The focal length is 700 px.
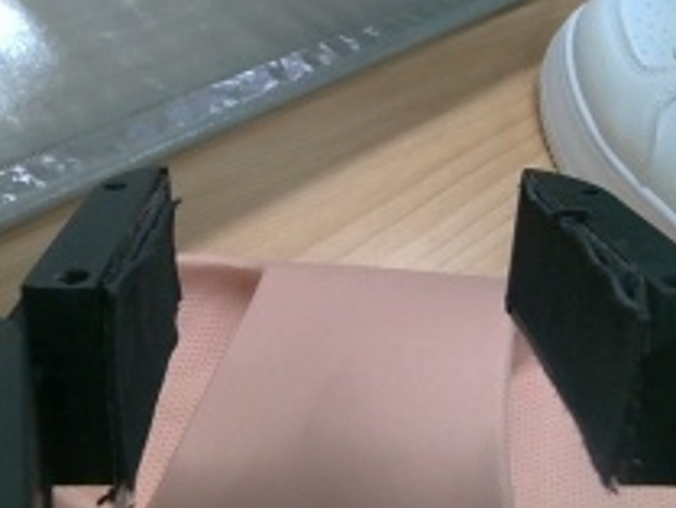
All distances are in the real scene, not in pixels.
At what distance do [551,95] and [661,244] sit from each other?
277 millimetres

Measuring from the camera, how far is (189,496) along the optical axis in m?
0.163

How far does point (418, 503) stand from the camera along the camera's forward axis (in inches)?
6.26

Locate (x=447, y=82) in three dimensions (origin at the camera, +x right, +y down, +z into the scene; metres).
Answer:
(0.056, -0.089, 0.363)

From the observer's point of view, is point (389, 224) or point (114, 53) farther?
point (114, 53)

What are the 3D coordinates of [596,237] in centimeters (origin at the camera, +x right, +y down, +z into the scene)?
(3.3, -0.2, 9.2)

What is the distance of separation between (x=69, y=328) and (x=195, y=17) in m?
0.308

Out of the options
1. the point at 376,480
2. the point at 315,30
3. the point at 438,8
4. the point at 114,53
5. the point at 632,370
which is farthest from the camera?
the point at 438,8

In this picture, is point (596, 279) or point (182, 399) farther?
point (182, 399)

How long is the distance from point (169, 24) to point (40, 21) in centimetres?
6.1

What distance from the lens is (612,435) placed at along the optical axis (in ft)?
0.285

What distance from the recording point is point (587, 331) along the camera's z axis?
92 millimetres

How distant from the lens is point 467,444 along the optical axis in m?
0.156

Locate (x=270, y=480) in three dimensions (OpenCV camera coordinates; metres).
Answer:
(-0.016, 0.052, 0.163)

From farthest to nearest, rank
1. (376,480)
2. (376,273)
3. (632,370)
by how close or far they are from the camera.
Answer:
(376,273), (376,480), (632,370)

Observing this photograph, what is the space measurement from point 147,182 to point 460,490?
0.098 m

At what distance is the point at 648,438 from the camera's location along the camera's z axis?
85mm

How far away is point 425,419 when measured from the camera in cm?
16.0

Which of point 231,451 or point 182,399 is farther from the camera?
point 182,399

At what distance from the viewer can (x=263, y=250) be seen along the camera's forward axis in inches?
10.79

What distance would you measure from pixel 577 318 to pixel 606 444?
0.016 m

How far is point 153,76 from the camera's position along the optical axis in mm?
318

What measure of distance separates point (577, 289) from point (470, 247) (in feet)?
0.671
